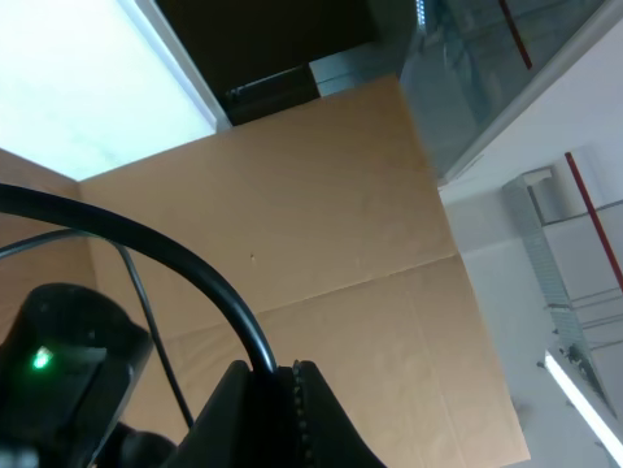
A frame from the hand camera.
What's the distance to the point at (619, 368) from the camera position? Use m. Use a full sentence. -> The point at (619, 368) appears at a camera distance of 2.94 m.
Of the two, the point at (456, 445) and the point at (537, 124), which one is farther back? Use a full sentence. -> Of the point at (456, 445) and the point at (537, 124), the camera is farther from the point at (537, 124).
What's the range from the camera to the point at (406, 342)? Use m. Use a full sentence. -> The z-distance from the camera to the point at (406, 342) is 0.86 m.
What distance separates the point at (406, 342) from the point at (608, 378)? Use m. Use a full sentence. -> The point at (406, 342) and the point at (608, 378) sit about 2.82 m from each other.
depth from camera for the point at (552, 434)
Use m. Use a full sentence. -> The z-distance from the camera to the point at (552, 434) is 3.30 m.
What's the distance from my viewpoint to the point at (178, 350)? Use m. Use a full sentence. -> Looking through the camera, the point at (178, 350) is about 0.88 m away.
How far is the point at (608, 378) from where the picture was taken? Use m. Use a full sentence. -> Looking through the camera, the point at (608, 378) is about 2.94 m away.
